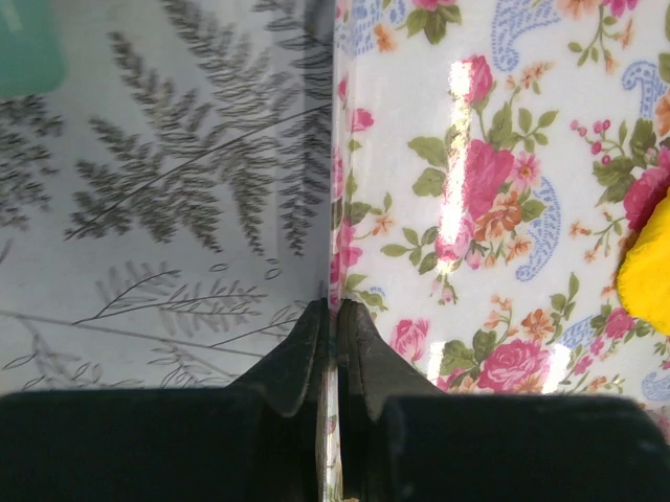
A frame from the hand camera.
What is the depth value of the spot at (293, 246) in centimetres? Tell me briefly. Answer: Roughly 14.2 centimeters.
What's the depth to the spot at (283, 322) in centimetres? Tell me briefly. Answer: Roughly 15.2 centimeters.
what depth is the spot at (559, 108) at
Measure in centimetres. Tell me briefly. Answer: Roughly 14.4 centimeters from the viewpoint.
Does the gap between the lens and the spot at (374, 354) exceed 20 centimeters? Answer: No.
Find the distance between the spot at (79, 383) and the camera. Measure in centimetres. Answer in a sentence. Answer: The depth is 14.0 centimeters.
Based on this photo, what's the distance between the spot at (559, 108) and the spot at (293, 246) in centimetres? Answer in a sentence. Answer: I get 9.7 centimeters.
